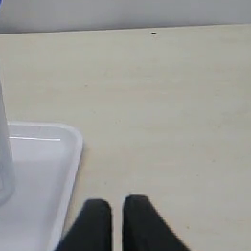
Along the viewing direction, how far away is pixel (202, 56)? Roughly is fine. It's roughly 63 centimeters from the lens.
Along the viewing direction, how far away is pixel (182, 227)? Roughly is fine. It's roughly 38 centimeters from the lens.
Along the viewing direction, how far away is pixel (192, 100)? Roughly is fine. It's roughly 53 centimeters from the lens.
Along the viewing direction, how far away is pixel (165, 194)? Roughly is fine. It's roughly 41 centimeters from the lens.
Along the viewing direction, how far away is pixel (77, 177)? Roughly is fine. It's roughly 42 centimeters from the lens.
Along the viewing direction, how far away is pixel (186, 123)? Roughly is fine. It's roughly 49 centimeters from the lens.
